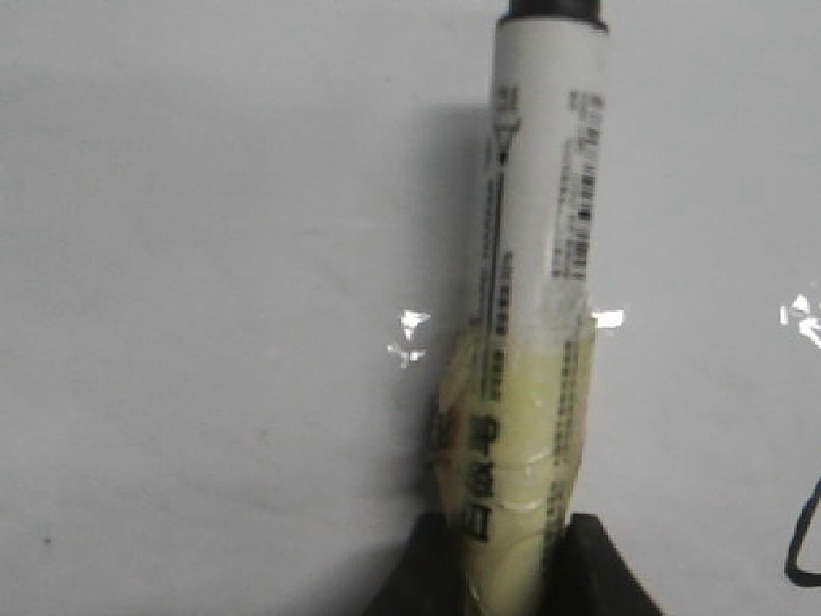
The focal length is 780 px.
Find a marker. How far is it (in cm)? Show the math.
Pixel: (514, 385)
Edges: (448, 372), (585, 387)
Span in the image = sqrt((585 - 448)^2 + (387 - 372)^2) = 138 px
Actual span ≈ 1.9 cm
Distance from the camera = focal length * actual span / span in the image = 780 * 1.9 / 138 = 10.7 cm
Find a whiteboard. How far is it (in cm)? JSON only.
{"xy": [239, 179], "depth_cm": 12.7}
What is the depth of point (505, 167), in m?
0.097
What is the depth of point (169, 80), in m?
0.123
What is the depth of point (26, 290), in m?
0.120
